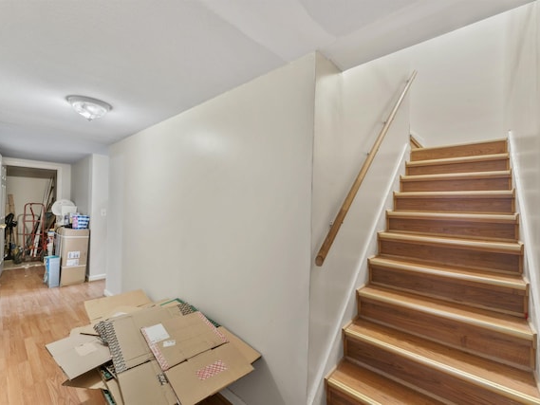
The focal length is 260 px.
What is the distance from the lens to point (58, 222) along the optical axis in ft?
17.0

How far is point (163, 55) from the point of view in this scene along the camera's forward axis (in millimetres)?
1489

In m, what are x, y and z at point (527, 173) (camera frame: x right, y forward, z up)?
(1.73, 1.77, 0.20)

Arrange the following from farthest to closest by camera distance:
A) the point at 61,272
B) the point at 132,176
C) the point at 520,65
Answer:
the point at 61,272 > the point at 132,176 > the point at 520,65

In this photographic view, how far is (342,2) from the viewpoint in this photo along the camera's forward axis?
3.56 ft

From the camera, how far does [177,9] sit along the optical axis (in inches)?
44.8

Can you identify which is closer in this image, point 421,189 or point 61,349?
point 61,349

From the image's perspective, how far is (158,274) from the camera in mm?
2590

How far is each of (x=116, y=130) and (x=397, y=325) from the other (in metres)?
3.31

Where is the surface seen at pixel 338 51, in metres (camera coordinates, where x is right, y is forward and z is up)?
(0.38, 1.44, 0.83)

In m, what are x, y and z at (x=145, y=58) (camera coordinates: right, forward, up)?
(-0.73, 1.52, 0.85)

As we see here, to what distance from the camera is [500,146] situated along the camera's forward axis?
2670 millimetres

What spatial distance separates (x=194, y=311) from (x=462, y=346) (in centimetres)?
181

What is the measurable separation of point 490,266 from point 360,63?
1.63 meters

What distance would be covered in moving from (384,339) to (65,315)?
350 centimetres

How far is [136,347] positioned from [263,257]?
0.96m

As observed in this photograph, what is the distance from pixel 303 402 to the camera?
1.43 metres

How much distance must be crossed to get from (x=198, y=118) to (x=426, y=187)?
2.27 meters

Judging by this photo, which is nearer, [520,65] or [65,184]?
[520,65]

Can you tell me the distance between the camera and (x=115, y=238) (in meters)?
3.40

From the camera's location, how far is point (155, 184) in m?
2.68

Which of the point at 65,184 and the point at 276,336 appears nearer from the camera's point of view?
the point at 276,336

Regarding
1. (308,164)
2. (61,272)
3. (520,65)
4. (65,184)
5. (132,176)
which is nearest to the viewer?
(308,164)
